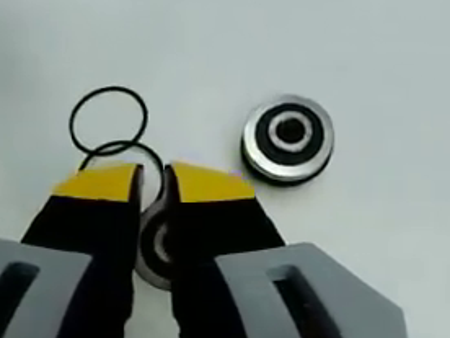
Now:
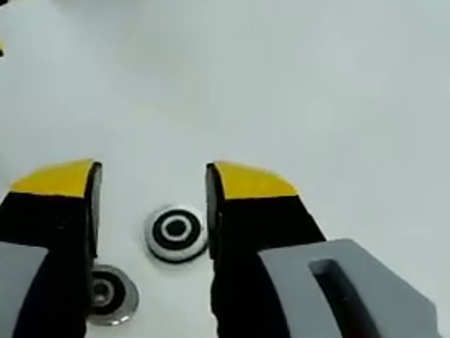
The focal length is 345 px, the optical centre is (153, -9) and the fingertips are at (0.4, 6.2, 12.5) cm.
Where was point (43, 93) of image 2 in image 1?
out of view
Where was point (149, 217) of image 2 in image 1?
[243, 120]
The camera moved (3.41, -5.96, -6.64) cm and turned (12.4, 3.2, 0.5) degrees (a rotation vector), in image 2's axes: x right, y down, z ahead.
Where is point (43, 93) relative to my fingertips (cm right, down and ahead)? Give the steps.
In image 1: out of view, so can't triangulate
Estimated depth: about 34.9 cm
Right of the camera: about -12.0 cm
Down from the camera: about 11.1 cm
Offset = (right, down, depth) - fingertips = (-12.0, 11.1, 34.9) - (0.4, 6.2, 12.5) = (-12.4, 4.9, 22.4) cm
If I closed now, would that point be between the fingertips? no
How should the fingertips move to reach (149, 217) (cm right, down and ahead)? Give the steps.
In image 1: (243, 120)
Lens distortion: too large to triangulate
Estimated depth: about 19.6 cm
Right of the camera: about -0.3 cm
Down from the camera: about 15.2 cm
Offset = (right, down, depth) - fingertips = (-0.3, 15.2, 19.6) - (0.4, 6.2, 12.5) = (-0.7, 9.0, 7.1) cm
If I closed now, would that point be between the fingertips? no
